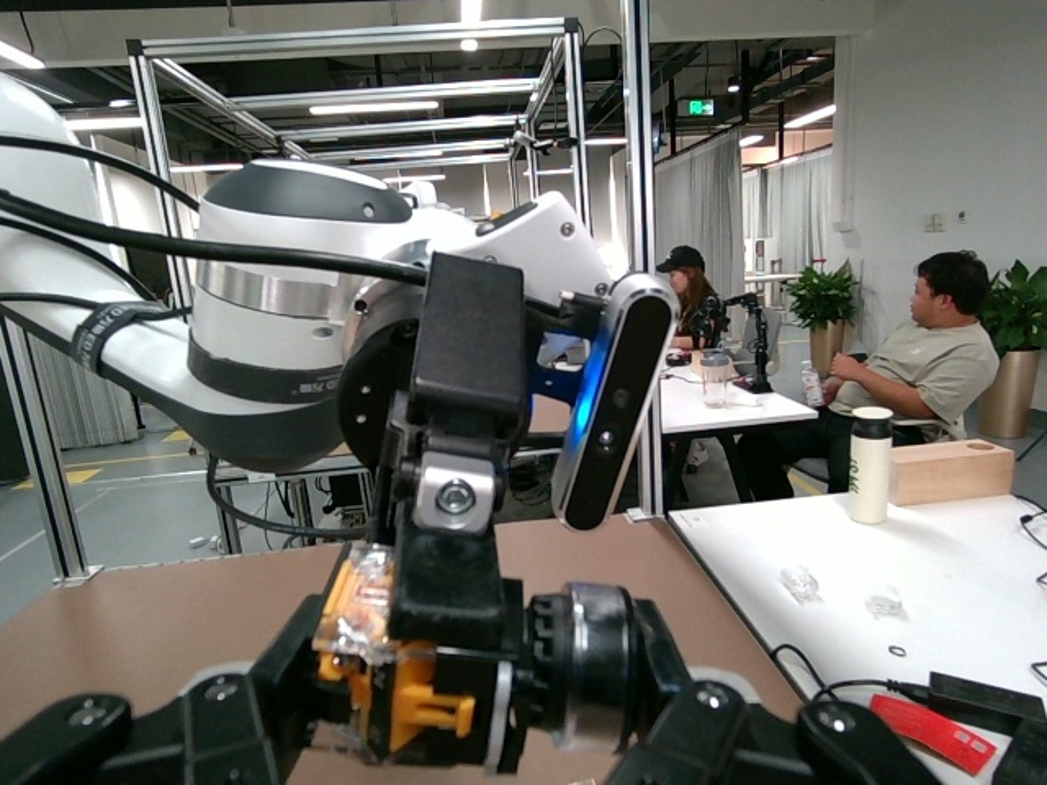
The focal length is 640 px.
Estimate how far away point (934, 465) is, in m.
1.271
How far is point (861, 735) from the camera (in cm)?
9.9
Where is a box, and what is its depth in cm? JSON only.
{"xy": [943, 470], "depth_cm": 127.3}
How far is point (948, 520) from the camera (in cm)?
119.4
